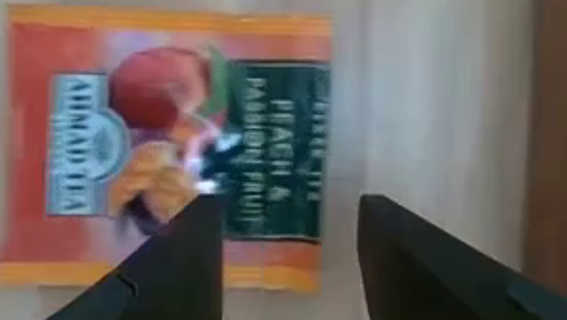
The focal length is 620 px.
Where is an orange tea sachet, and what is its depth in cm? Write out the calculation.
Location: (167, 108)
Edges: (11, 144), (325, 156)
Size in pixels = sqrt((325 - 11)**2 + (156 - 144)**2) = 314 px
Physical size ~ 7.5 cm
Depth = focal length * physical size / size in pixels = 620 * 7.5 / 314 = 14.8 cm
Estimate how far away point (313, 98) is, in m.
0.15
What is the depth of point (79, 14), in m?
0.15
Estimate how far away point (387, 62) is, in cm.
15.8
